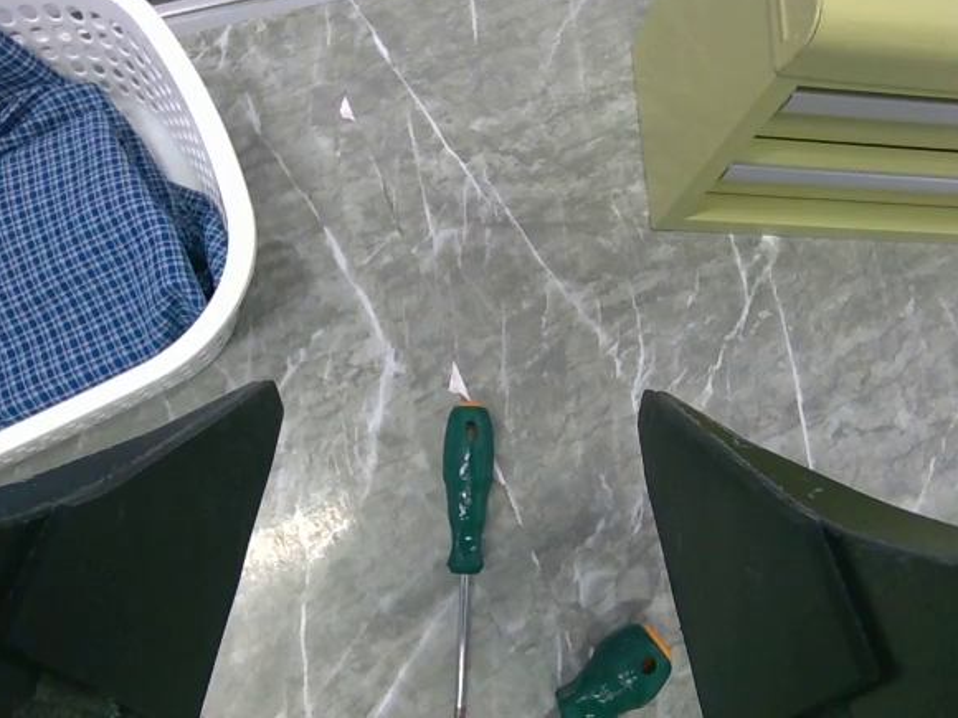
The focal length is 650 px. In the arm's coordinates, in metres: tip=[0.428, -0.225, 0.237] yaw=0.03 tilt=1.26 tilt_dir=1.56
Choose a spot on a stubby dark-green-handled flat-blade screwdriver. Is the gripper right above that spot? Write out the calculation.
Stubby dark-green-handled flat-blade screwdriver: at (469, 429)
Going straight down, the gripper lands at: (419, 503)
Offset right in the image ≈ 0.024 m
Offset up in the image ≈ 0.038 m
Image right, in the arm's axes = (cos(yaw), sin(yaw)) = (cos(0.03), sin(0.03)) = (1.000, 0.030)
Image up, in the arm's axes = (-sin(yaw), cos(yaw)) = (-0.030, 1.000)
Move = offset right × image right + offset up × image up = 0.024 × (1.000, 0.030) + 0.038 × (-0.030, 1.000) = (0.023, 0.039) m
New position = tip + move = (0.428, -0.225) + (0.023, 0.039) = (0.451, -0.186) m
Length of the move = √(0.023² + 0.039²) = 0.045 m
Lined up (within 0.02 m)? 0.045 ≥ 0.02, so no
